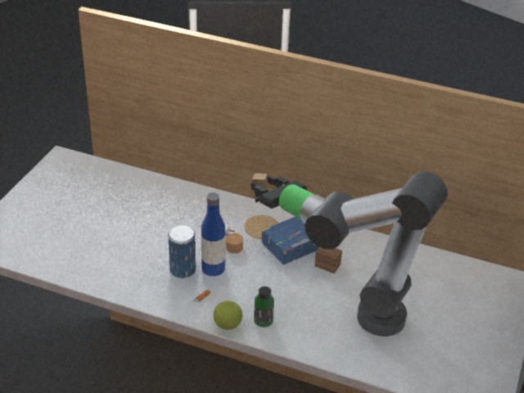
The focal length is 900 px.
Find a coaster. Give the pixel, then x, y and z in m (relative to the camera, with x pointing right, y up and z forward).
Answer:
[258,225], at (-0.010, -0.077, 2.408)

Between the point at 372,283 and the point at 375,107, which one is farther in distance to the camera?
the point at 375,107

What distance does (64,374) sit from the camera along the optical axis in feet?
10.484

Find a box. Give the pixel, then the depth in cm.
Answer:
(288,240), 230.2 cm

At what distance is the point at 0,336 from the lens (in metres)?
3.326

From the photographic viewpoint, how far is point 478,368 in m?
2.045

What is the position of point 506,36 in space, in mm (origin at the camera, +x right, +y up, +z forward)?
(1428, 935, 5281)

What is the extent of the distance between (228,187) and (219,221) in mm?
646

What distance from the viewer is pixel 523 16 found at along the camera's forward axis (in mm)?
5397

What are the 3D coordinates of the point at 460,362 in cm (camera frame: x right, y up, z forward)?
(45.2, -37.7, 205.7)

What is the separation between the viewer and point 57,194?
2.493 m

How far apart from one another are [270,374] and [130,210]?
1053mm

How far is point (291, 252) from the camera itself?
228.3 cm

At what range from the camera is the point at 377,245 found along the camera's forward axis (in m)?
2.366

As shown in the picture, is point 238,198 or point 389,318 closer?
point 389,318

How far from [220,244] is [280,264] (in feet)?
0.612

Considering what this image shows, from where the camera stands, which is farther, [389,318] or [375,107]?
[375,107]

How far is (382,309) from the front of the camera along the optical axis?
2065 millimetres

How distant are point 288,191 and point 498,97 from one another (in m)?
3.019
